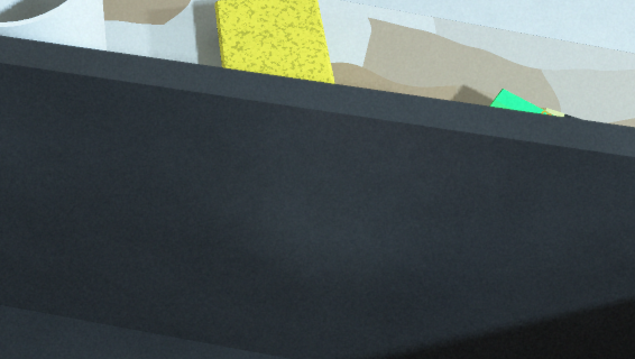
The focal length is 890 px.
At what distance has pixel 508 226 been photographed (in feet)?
0.998

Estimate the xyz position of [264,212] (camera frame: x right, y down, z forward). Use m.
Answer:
(-0.020, 0.012, 0.326)

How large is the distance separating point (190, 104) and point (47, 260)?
0.163 metres

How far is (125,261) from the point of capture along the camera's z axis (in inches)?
15.22

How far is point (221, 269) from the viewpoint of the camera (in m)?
0.375

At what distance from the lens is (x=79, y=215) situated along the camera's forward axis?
35.6 centimetres

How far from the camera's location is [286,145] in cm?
28.6

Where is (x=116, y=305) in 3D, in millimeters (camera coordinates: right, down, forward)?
(-99, 62, 433)

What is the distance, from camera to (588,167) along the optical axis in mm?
268

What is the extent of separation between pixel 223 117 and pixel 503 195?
0.305 ft

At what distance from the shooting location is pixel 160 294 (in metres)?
0.411

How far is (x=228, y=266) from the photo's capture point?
371 mm

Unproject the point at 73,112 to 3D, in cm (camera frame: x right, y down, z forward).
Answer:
(-8.1, -2.2, 29.1)

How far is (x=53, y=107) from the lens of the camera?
0.952ft
